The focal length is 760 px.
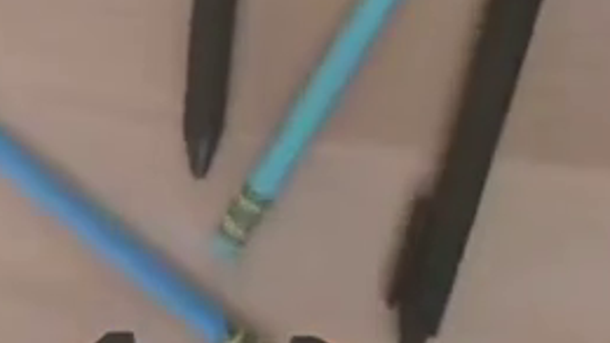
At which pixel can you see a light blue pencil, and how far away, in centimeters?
(1, 153), 18.7 centimeters

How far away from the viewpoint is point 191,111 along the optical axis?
0.181 m

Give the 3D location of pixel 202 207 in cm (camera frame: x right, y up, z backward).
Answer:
(-2.6, -0.9, -19.4)

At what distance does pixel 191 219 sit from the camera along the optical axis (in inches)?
7.70

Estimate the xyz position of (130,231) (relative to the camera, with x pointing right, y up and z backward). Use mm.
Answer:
(-46, -16, -196)

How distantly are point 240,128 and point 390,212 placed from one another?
0.139 ft

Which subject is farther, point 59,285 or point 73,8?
point 59,285

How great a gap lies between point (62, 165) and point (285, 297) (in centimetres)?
6.8

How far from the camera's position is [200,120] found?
181 mm

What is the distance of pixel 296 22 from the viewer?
181mm

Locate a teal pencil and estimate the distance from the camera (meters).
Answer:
(376,27), 0.179 meters

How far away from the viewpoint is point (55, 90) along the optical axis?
185 mm

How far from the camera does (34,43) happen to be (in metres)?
0.181

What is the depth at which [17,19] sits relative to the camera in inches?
7.07

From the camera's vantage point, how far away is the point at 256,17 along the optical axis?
180mm

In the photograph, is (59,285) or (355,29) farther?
(59,285)

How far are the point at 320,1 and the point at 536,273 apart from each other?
0.085m

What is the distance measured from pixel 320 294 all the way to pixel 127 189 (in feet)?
0.187

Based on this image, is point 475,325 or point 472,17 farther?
point 475,325
